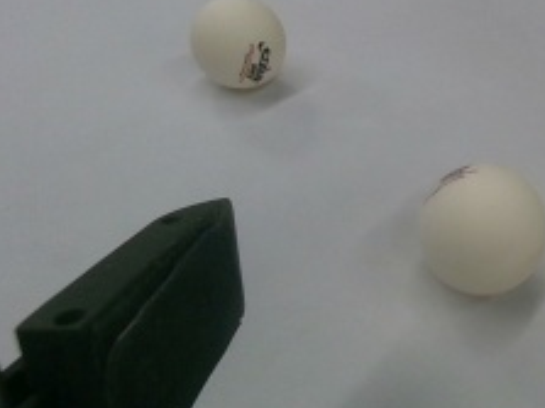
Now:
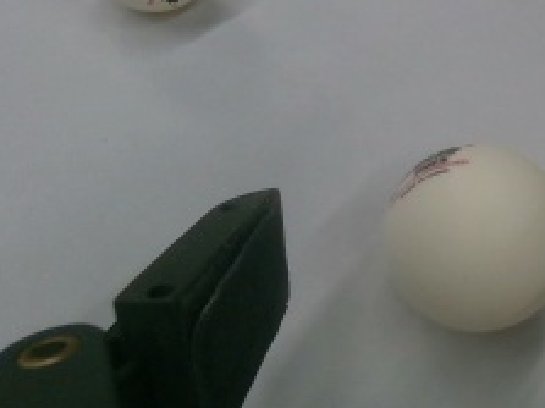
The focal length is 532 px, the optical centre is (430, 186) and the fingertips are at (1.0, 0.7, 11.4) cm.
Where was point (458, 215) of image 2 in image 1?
[471, 204]
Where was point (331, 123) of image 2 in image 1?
[372, 165]
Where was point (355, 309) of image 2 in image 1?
[392, 290]
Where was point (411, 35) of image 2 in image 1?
[433, 107]
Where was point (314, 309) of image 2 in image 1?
[357, 296]
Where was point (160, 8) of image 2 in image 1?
[246, 85]
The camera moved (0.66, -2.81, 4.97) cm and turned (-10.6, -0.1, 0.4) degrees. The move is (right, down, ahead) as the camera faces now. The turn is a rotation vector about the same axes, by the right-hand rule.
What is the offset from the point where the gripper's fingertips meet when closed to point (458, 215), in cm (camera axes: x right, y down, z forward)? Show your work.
Match in image 1: (471, 204)
Lens distortion: small
Corrected for the turn = (471, 204) rotated by (10.6, 0.1, -0.4) degrees = (472, 105)
Parallax in y = 105 - 215 = -110 px
Pixels from centre = 105 - 186 = -81 px
Depth = (focal length × move down - pixels from centre × move ahead) / parallax = (532 × (-2.81) - (-81) × 4.97) / (-110) = (-1494.92 - (-402.57)) / (-110) = -1092.35 / (-110) = 9.9 cm
Right of the camera = (x - centre x) × depth / focal length = (458 - 430) × 9.9 / 532 = 0.5 cm
Down from the camera = (y - centre y) × depth / focal length = (215 - 186) × 9.9 / 532 = 0.5 cm
From the fingertips = (right, down, depth) - fingertips = (0.5, 0.5, 9.9) - (1.0, 0.7, 11.4) = (-0.5, -0.2, -1.5) cm
Is that point where the fingertips would close? yes
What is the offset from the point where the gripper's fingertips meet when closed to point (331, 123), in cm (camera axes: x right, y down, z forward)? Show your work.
Match in image 1: (372, 165)
Lens distortion: small
Corrected for the turn = (372, 165) rotated by (10.6, 0.1, -0.4) degrees = (371, 65)
Parallax in y = 65 - 123 = -58 px
Pixels from centre = 65 - 186 = -121 px
Depth = (focal length × move down - pixels from centre × move ahead) / parallax = (532 × (-2.81) - (-121) × 4.97) / (-58) = (-1494.92 - (-601.37)) / (-58) = -893.55 / (-58) = 15.4 cm
Right of the camera = (x - centre x) × depth / focal length = (331 - 430) × 15.4 / 532 = -2.9 cm
Down from the camera = (y - centre y) × depth / focal length = (123 - 186) × 15.4 / 532 = -1.8 cm
From the fingertips = (right, down, depth) - fingertips = (-2.9, -1.8, 15.4) - (1.0, 0.7, 11.4) = (-3.9, -2.5, 4.0) cm
Is that point where the fingertips would close? no
